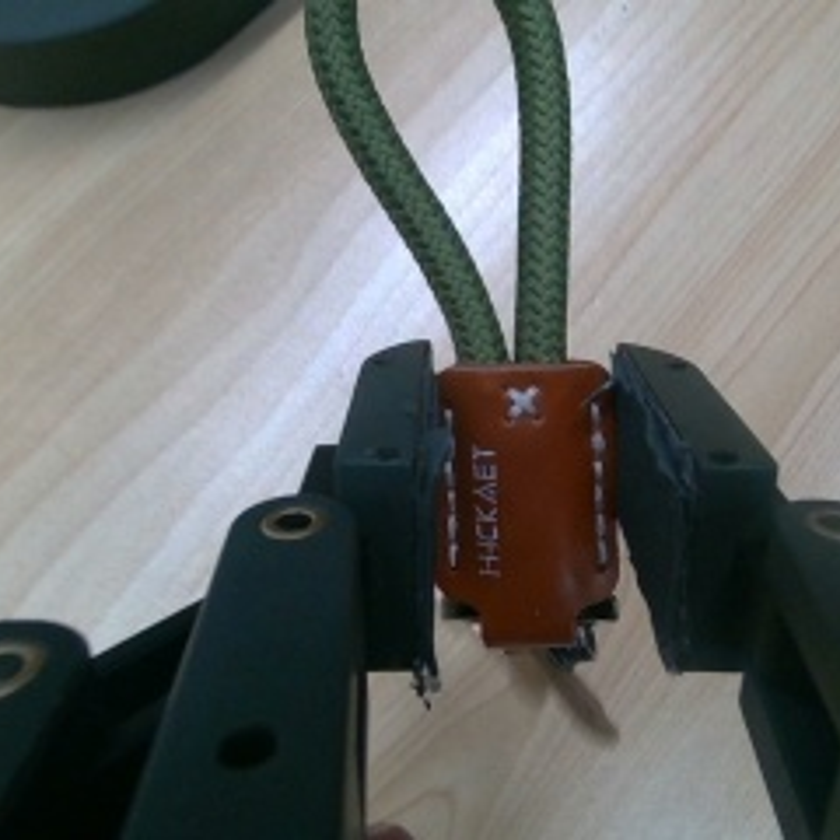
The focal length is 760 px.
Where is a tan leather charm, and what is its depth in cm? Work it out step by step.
Pixel: (530, 561)
Opposite edges: (528, 365), (528, 645)
Size in the image = 645 - 365 = 280 px
True size ≈ 3.7 cm
Depth = focal length × true size / size in the image = 760 × 3.7 / 280 = 10.0 cm
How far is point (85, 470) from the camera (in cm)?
20.3
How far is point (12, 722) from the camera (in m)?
0.054
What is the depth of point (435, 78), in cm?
22.8
